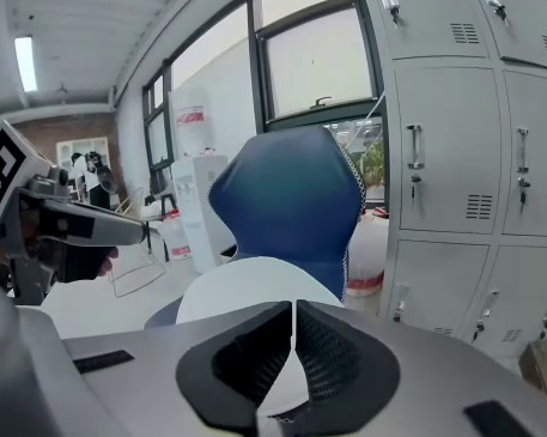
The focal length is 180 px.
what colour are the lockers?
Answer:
Light grey
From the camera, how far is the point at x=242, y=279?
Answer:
~0.491 metres
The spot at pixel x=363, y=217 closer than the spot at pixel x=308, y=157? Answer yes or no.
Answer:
no
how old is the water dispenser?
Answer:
Can't tell its age from a photo.
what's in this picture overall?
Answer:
A wide-angle indoor view past a gripper's black jaws, with a blue chair and a round white surface in front, metal lockers on the right and a water dispenser by the windows.
